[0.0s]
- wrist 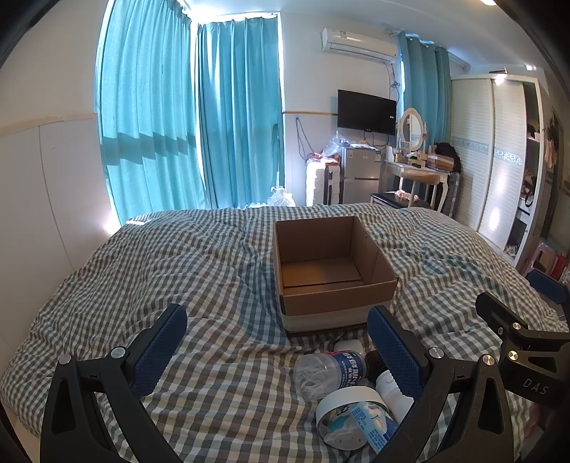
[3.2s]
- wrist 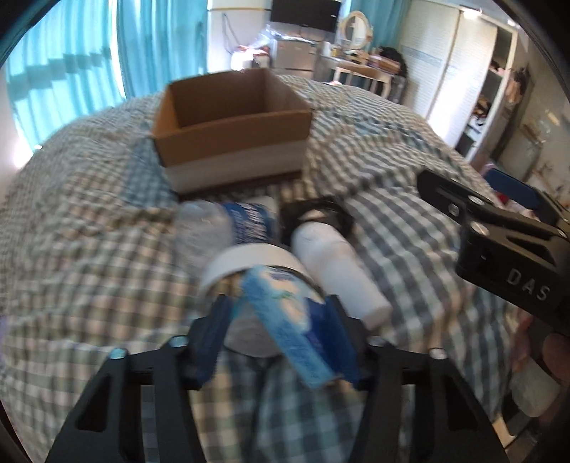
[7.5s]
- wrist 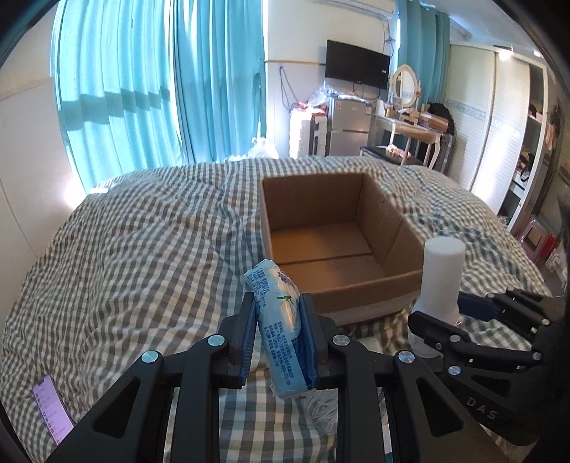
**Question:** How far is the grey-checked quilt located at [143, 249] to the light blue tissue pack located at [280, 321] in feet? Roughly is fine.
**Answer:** 1 foot

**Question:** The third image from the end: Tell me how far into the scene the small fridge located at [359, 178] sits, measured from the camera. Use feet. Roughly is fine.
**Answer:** 7 feet

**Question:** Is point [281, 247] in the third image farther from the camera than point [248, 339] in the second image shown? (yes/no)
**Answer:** Yes

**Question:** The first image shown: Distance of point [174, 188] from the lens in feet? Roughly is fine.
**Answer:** 5 feet

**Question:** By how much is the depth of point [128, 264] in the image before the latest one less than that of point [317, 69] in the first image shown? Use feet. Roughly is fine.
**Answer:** 5 feet

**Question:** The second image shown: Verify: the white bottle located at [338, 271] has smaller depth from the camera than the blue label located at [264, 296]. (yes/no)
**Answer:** No

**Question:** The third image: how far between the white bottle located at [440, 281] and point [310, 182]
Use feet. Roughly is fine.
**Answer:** 1 foot

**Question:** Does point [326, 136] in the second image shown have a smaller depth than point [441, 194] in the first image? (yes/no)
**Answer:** Yes

